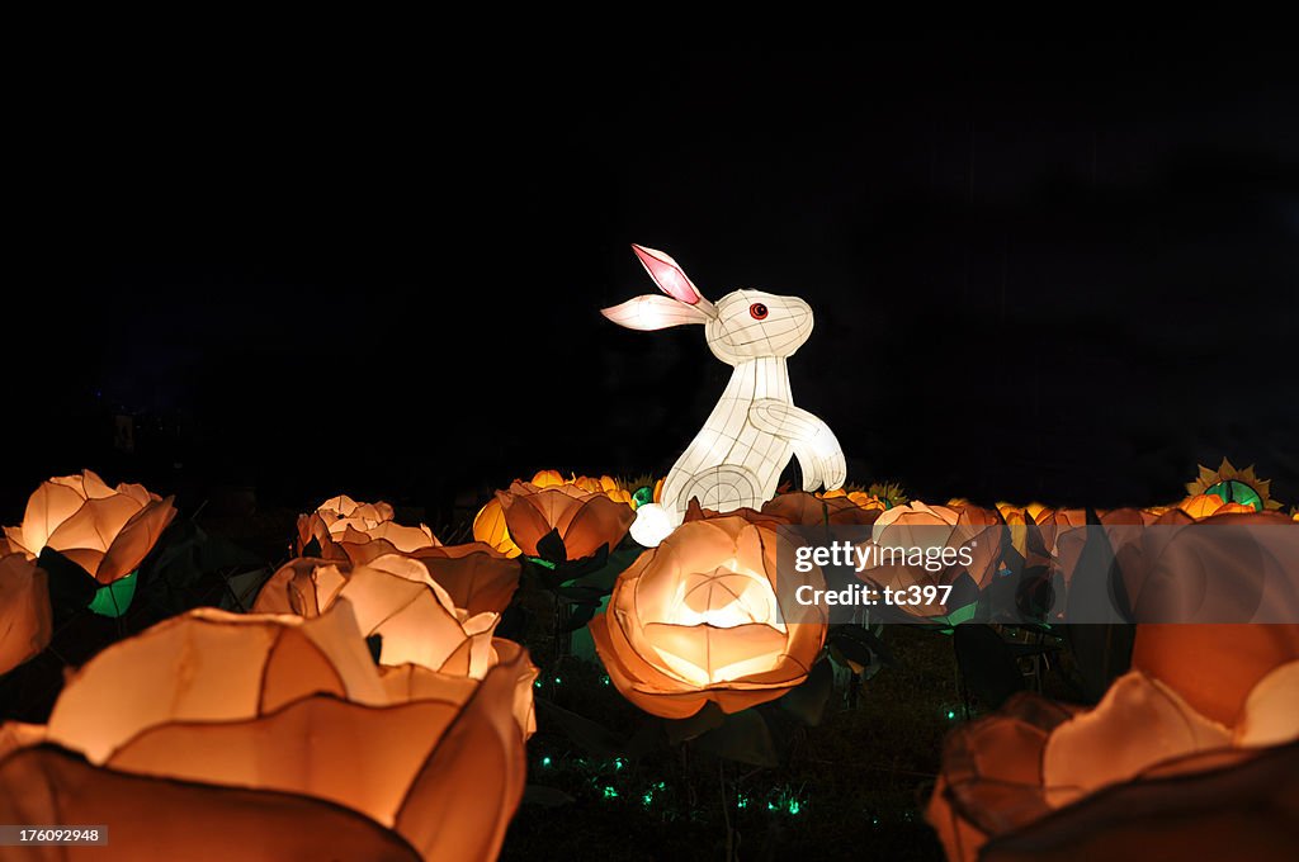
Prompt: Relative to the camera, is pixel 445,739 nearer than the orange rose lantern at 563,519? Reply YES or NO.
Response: YES

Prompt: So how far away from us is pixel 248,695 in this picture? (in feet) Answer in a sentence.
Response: Along the camera's viewing axis, pixel 248,695 is 5.5 feet out.

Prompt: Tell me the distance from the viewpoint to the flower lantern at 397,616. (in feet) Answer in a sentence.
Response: The depth of the flower lantern at 397,616 is 6.4 feet.

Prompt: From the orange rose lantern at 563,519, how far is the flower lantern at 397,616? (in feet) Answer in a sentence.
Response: The direct distance between the orange rose lantern at 563,519 and the flower lantern at 397,616 works out to 5.7 feet.

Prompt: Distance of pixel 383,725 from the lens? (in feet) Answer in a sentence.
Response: The camera is separated from pixel 383,725 by 5.3 feet.

